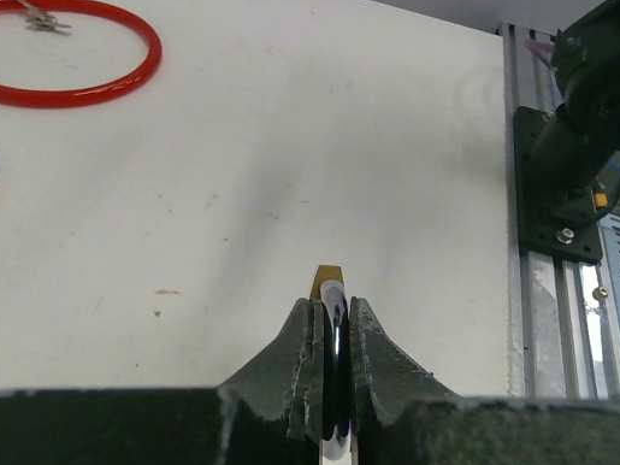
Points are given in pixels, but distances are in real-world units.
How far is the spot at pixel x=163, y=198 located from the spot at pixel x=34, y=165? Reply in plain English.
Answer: My estimate is 10.0 cm.
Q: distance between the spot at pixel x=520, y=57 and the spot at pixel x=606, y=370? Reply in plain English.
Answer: Somewhere around 41.9 cm.
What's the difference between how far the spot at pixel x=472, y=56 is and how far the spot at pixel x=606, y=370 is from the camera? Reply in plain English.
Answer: Estimated 25.0 cm.
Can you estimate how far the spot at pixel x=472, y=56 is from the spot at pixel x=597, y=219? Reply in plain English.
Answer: ~27.4 cm
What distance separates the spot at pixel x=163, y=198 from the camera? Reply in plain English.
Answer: Roughly 36.2 cm from the viewpoint.
